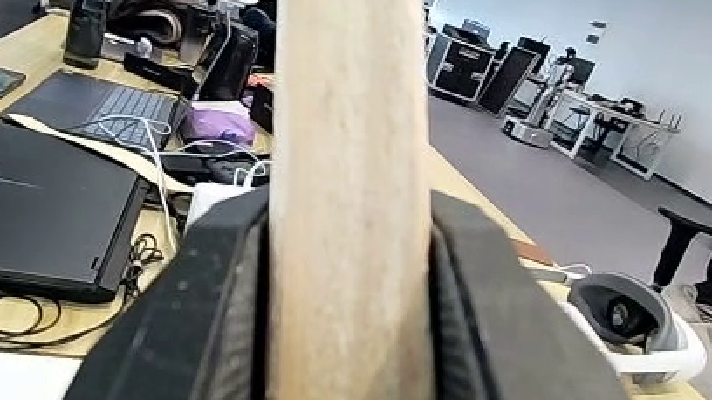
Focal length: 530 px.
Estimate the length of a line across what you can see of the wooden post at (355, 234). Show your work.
True size: about 2.2 cm
Edges: (271, 234), (428, 234)
Apparent size = 428 - 271 = 157 px
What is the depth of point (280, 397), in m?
0.069
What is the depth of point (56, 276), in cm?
50.8
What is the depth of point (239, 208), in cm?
8.3
